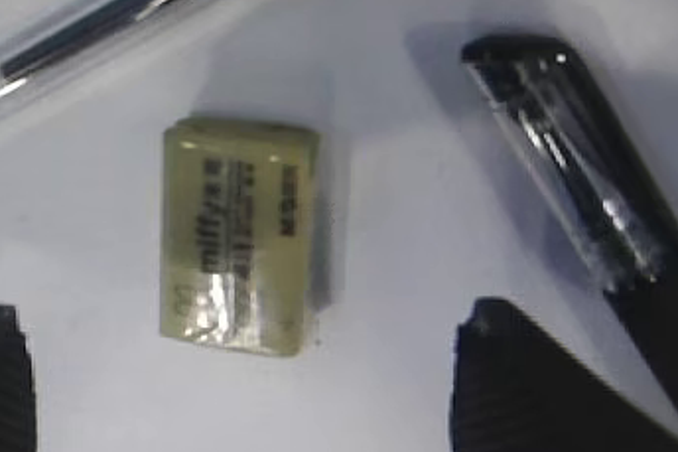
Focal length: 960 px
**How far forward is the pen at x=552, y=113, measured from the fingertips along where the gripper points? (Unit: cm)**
1.6 centimeters

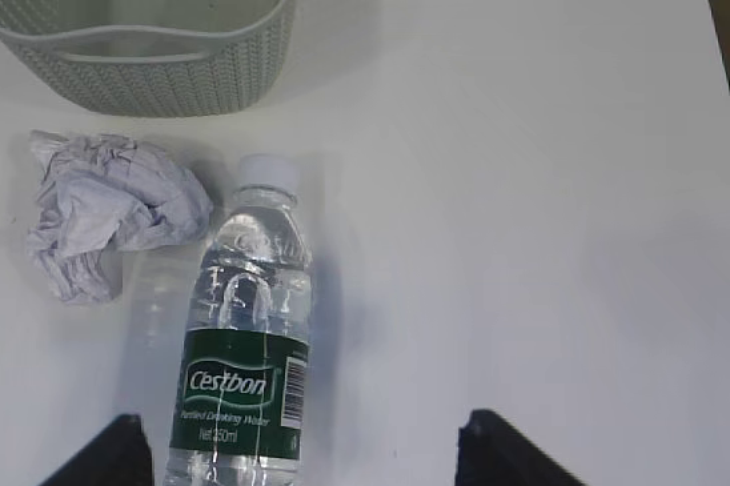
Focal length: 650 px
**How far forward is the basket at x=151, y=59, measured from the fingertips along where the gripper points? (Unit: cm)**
22.0 centimeters

